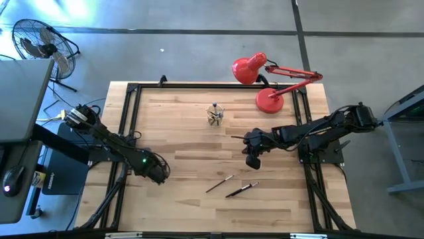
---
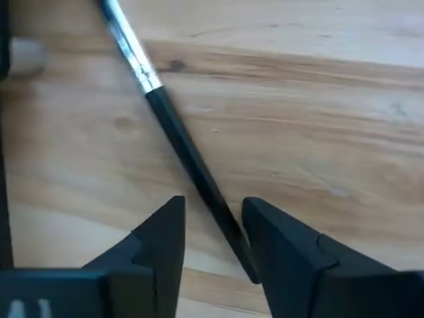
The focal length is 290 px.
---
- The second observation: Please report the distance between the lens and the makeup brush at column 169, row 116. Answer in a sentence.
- Seen from the camera, the makeup brush at column 169, row 116 lies at a depth of 0.095m.
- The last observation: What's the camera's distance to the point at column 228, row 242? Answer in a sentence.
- The z-distance from the camera to the point at column 228, row 242 is 0.108m.
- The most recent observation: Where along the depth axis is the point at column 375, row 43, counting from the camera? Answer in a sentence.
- The distance between the lens and the point at column 375, row 43 is 0.083m.
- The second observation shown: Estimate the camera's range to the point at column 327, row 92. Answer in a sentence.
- The point at column 327, row 92 has a depth from the camera of 0.088m.
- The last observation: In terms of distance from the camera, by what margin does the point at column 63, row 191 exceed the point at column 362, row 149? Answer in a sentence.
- The depth offset of the point at column 63, row 191 relative to the point at column 362, row 149 is 0.022m.
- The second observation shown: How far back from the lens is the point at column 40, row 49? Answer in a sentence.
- The point at column 40, row 49 appears at a camera distance of 0.097m.
